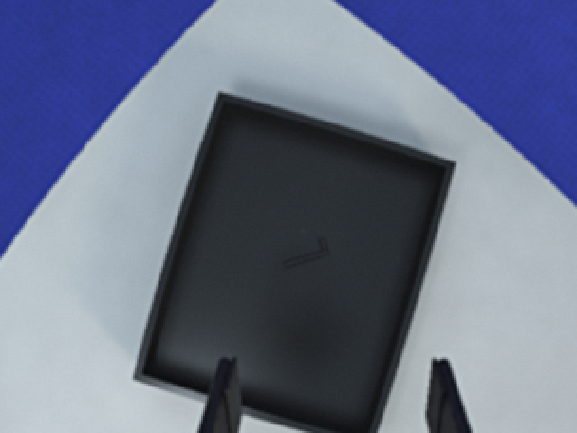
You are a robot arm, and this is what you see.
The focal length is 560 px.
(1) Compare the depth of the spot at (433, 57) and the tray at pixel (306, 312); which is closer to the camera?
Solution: The tray at pixel (306, 312).
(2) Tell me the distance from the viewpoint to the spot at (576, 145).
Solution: 109.9 centimetres.
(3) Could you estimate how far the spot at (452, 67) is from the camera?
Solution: 112.1 centimetres.
